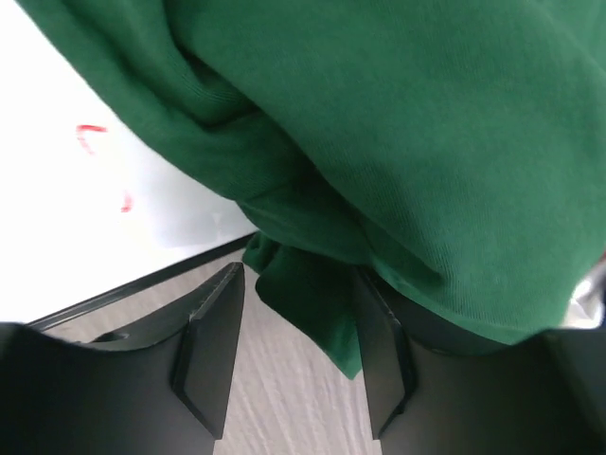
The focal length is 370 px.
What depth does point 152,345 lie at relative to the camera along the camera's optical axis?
2.57 inches

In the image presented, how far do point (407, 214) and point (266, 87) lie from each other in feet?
0.17

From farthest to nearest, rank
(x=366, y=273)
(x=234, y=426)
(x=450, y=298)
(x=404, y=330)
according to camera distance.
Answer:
(x=234, y=426) > (x=366, y=273) > (x=450, y=298) > (x=404, y=330)

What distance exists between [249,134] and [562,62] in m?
0.09

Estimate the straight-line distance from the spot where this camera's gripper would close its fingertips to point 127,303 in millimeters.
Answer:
75

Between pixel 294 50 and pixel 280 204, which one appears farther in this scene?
pixel 280 204

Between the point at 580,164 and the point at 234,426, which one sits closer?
the point at 580,164

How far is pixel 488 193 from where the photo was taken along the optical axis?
4.06 inches

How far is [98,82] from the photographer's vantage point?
0.351 ft

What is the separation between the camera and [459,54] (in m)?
0.10

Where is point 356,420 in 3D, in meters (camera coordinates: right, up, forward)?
(0.041, -0.152, 0.291)

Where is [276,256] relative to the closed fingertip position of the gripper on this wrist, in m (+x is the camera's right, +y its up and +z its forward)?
(-0.009, 0.006, 0.001)

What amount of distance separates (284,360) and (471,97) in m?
0.18

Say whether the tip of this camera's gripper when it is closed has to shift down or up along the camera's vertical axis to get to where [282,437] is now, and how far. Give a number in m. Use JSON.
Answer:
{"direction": "down", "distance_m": 0.127}

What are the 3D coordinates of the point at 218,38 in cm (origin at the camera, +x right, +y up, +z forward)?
(-2.3, 5.0, 9.8)

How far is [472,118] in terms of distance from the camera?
100 mm

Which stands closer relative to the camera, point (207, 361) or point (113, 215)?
point (207, 361)

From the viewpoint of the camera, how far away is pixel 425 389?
0.06m

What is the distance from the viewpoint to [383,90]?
96mm

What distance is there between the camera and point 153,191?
141mm

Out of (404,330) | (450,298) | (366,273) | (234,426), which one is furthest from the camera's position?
(234,426)

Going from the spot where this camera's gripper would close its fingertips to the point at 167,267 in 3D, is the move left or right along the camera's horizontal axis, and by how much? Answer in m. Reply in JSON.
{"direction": "left", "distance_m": 0.056}

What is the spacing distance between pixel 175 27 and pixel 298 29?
1.35 inches

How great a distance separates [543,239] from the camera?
0.367 feet

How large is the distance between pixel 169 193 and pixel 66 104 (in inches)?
1.73

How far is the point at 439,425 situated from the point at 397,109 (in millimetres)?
73

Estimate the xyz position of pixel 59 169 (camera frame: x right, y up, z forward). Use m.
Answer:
(-0.082, 0.019, 0.123)
